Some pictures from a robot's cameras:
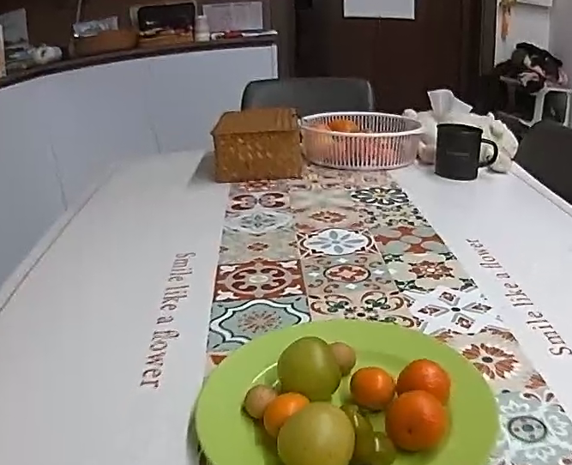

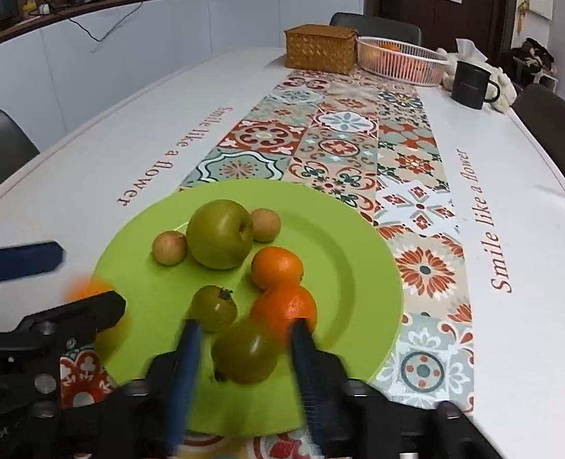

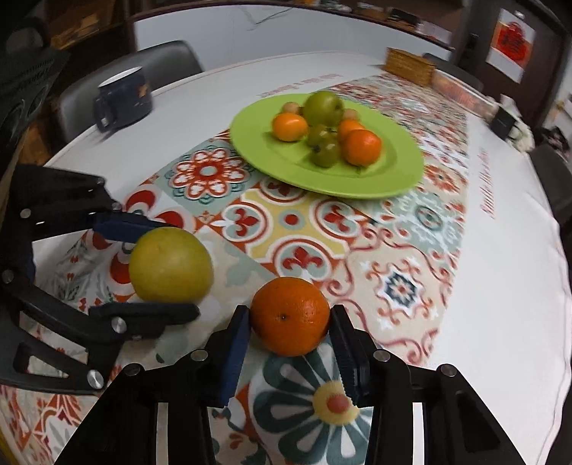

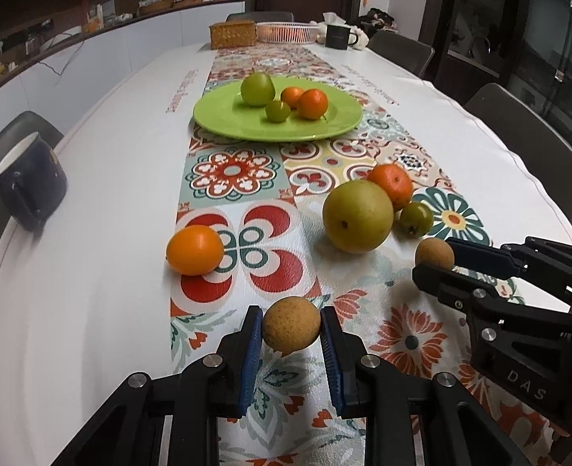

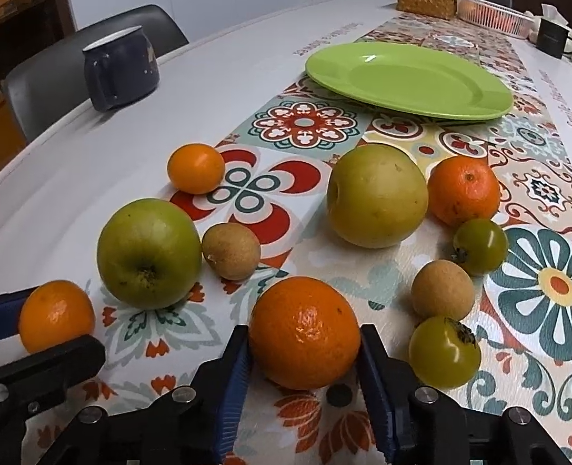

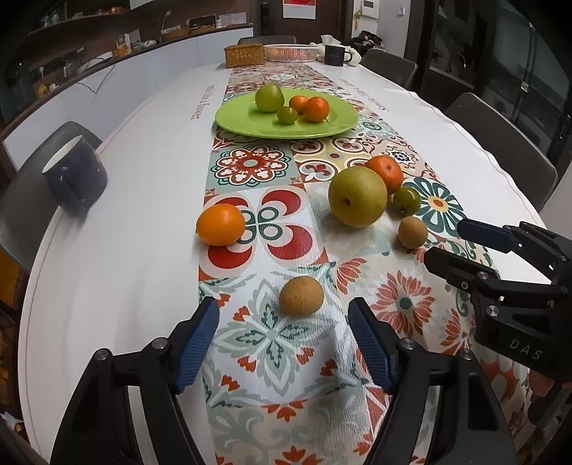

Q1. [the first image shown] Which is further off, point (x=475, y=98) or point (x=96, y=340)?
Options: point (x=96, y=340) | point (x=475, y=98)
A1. point (x=475, y=98)

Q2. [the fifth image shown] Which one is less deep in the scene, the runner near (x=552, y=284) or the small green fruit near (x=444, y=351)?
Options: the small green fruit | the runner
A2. the small green fruit

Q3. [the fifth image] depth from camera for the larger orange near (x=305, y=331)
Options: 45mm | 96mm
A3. 96mm

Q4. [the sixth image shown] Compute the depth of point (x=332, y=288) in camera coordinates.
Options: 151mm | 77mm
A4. 151mm

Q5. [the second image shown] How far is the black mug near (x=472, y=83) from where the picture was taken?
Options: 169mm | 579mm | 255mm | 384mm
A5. 579mm

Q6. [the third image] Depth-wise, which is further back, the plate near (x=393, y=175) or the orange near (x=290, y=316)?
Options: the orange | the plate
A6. the plate

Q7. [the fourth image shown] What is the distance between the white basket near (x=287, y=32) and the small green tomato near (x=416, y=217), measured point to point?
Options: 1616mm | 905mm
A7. 905mm

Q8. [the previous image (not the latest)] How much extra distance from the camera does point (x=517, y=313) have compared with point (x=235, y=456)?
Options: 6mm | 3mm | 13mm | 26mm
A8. 26mm

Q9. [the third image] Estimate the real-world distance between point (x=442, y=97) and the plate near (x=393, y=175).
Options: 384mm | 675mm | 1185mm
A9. 675mm

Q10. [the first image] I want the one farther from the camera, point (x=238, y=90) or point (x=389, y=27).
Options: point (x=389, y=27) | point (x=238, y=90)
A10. point (x=389, y=27)

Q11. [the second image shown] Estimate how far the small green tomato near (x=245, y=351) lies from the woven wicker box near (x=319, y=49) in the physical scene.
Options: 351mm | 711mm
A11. 711mm

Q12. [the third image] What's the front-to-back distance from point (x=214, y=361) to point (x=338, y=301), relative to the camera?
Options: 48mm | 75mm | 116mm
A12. 75mm

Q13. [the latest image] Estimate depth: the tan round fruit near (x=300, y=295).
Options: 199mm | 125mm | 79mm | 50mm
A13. 125mm

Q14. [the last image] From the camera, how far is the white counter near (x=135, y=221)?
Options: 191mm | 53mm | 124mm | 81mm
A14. 191mm

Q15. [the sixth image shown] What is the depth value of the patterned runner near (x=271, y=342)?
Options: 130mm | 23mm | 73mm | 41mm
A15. 130mm

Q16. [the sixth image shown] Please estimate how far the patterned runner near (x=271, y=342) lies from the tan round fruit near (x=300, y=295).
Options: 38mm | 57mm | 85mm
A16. 38mm

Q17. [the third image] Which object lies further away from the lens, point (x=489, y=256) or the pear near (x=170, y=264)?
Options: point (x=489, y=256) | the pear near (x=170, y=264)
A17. point (x=489, y=256)

